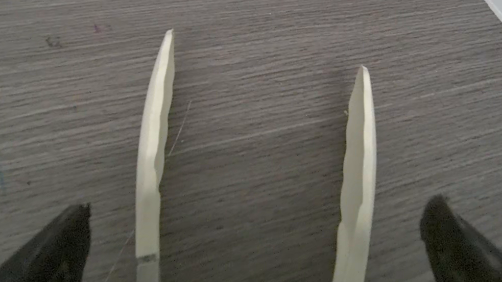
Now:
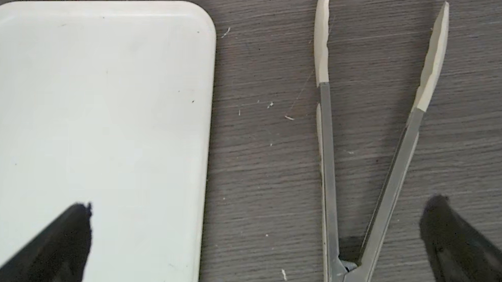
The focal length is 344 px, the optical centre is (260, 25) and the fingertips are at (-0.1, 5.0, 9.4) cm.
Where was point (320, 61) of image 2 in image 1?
[143, 207]
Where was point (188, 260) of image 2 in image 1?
out of view
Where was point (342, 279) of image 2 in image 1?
out of view
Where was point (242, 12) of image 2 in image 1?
[9, 106]
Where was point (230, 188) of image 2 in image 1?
out of view
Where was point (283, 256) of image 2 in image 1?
out of view
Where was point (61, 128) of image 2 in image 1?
out of view
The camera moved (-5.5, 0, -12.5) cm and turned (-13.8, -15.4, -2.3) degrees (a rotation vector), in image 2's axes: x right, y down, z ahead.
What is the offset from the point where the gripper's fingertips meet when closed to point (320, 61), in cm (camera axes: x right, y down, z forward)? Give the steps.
In image 1: (143, 207)
Lens distortion: small
With the camera's turn undone = (143, 207) rotated by (13.8, 15.4, 2.3) degrees = (241, 102)
Disparity in x = 241 − 320 = -79 px
Pixels from centre = 241 − 260 = -19 px
Depth = (focal length × move right − pixels from centre × move ahead) ÷ disparity = (344 × (-5.5) − (-19) × (-12.5)) ÷ (-79) = (-1892 − 237.5) ÷ (-79) = -2129.5 ÷ (-79) = 27.0 cm
Right of the camera ≈ 4.8 cm
Down from the camera ≈ 2.7 cm
From the fingertips = (right, down, depth) − fingertips = (4.8, 2.7, 27.0) − (-0.1, 5.0, 9.4) = (4.9, -2.3, 17.6) cm
Would the fingertips close on that exact spot? no
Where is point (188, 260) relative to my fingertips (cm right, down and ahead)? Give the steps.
In image 1: out of view, so can't triangulate
Depth by eye ≈ 23.5 cm
Right of the camera ≈ -4.8 cm
Down from the camera ≈ 15.1 cm
From the fingertips = (right, down, depth) − fingertips = (-4.8, 15.1, 23.5) − (-0.1, 5.0, 9.4) = (-4.7, 10.1, 14.1) cm
Would the fingertips close on that exact spot? no
